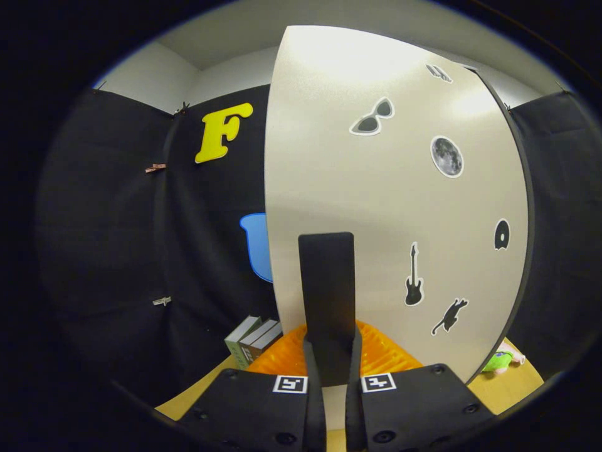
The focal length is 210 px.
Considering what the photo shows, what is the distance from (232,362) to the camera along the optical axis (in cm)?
57.5

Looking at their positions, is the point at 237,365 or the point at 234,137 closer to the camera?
the point at 237,365

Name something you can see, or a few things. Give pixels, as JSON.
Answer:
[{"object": "white cabinet door", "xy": [392, 208]}, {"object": "wooden table", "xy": [517, 383]}, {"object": "orange ribbed rack", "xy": [389, 355]}]

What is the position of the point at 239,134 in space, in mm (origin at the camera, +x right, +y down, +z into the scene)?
(-284, -458, 802)

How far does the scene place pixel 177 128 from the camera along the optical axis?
897 millimetres

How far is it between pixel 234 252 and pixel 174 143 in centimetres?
78.7

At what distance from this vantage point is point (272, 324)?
1.648 feet

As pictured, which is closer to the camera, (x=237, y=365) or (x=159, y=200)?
(x=237, y=365)

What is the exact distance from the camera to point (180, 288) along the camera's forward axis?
81.9cm

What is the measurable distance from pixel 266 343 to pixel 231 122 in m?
0.989

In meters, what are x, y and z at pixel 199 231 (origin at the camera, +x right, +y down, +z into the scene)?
(-0.440, 0.022, 0.815)

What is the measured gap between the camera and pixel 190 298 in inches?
31.80

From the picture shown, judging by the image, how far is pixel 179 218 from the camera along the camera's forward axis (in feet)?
2.757

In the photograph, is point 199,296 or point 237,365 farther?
point 199,296

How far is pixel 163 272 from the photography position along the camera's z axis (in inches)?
33.07

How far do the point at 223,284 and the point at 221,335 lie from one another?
0.308 metres

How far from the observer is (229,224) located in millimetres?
800

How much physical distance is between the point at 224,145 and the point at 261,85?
0.418 m
